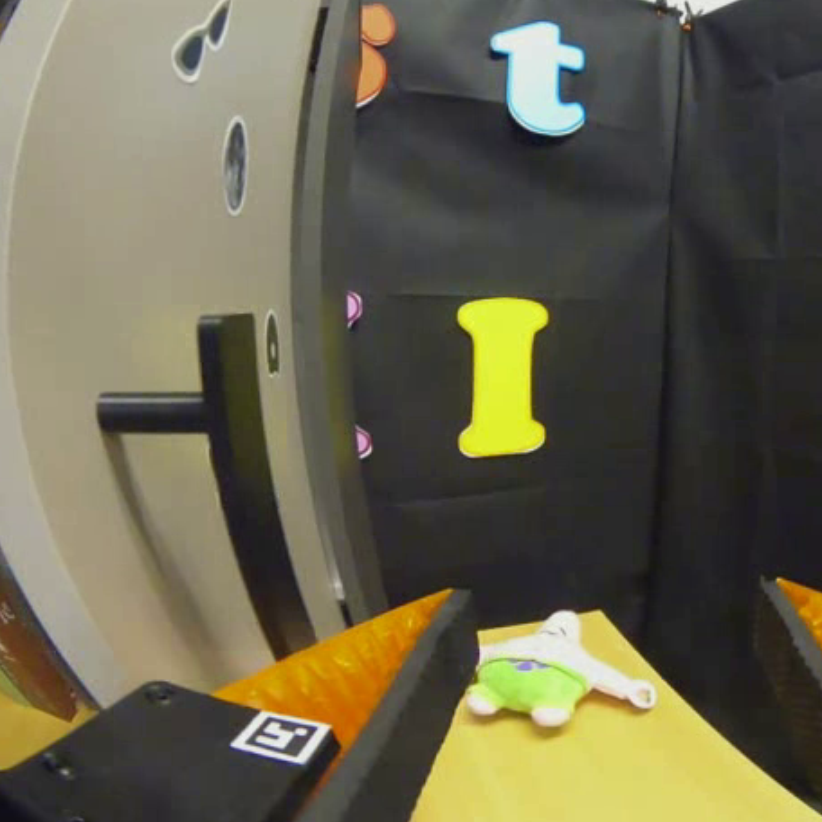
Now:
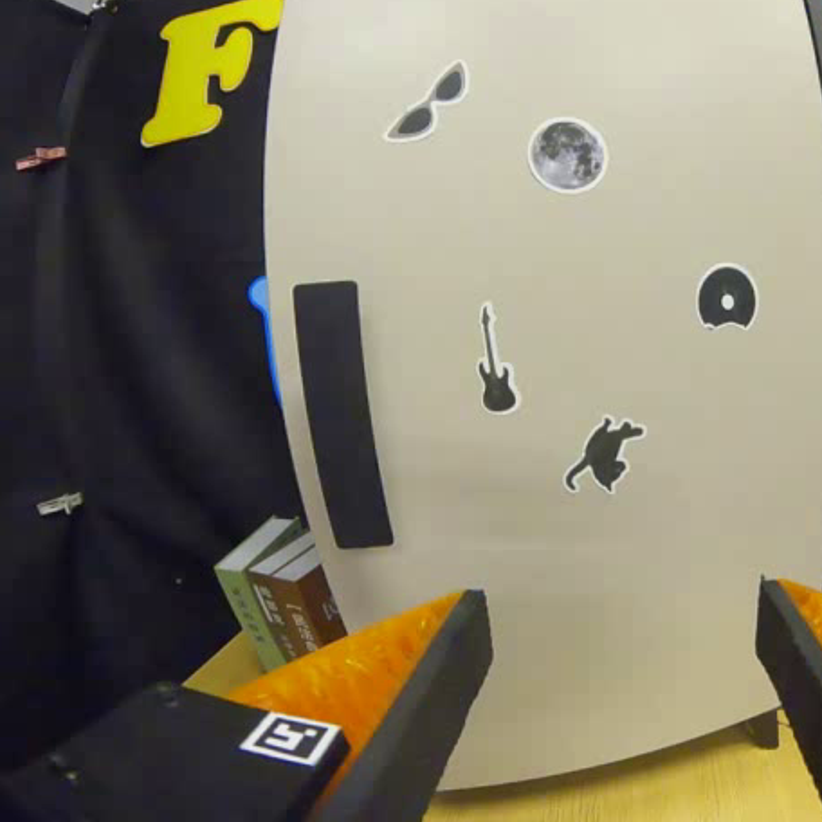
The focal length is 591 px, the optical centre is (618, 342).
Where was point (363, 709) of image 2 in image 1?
on the gripper
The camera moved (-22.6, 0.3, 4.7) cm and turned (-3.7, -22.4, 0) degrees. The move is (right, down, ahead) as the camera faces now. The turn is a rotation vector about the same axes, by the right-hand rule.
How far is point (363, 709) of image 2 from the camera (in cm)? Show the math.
Same point in image 1: it moves with the camera, so can't triangulate
Depth ≈ 8.3 cm
